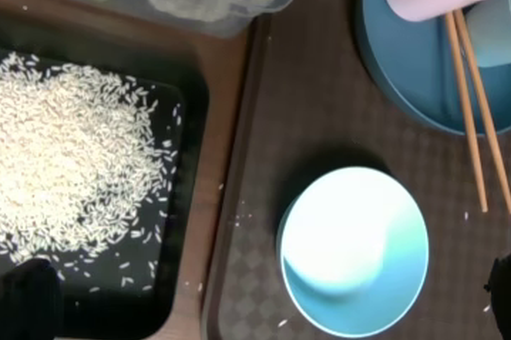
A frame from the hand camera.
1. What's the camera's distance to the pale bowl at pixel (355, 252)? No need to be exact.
38 centimetres
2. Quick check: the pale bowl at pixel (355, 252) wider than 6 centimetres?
yes
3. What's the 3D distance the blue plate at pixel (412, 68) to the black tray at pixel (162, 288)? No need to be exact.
28 centimetres
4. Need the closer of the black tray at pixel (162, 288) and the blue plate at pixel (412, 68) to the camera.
the black tray
